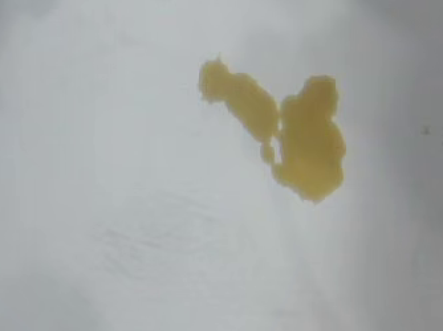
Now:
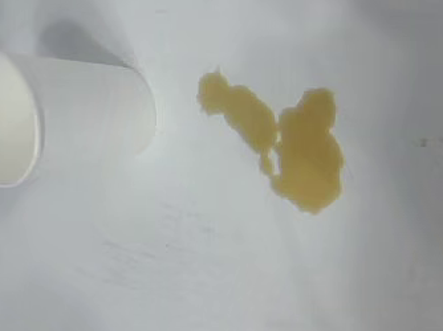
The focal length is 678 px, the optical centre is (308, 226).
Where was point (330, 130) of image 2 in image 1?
[333, 118]
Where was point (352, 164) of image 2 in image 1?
[354, 153]
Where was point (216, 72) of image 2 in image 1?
[217, 60]
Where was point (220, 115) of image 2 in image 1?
[222, 103]
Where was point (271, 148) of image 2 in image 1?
[273, 136]
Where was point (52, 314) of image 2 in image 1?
[53, 303]
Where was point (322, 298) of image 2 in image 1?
[324, 287]
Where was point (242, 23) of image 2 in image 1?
[243, 9]
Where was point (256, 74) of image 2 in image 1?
[258, 62]
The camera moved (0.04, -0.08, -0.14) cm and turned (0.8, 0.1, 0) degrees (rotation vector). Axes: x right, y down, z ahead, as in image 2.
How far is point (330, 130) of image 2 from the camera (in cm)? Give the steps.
Match in image 1: (333, 118)
Lens distortion: small
With the camera's turn undone = (333, 118) rotated by (-0.8, -0.1, 0) degrees = (332, 128)
Shift in x = 332 - 330 = 2 px, too small to triangulate
Estimated depth: about 31.2 cm
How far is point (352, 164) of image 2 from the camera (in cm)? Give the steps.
Match in image 1: (354, 153)
Lens distortion: small
With the camera's turn undone = (354, 153) rotated by (-0.8, -0.1, 0) degrees = (353, 163)
Shift in x = 353 - 352 = 1 px, too small to triangulate
Estimated depth: about 30.8 cm
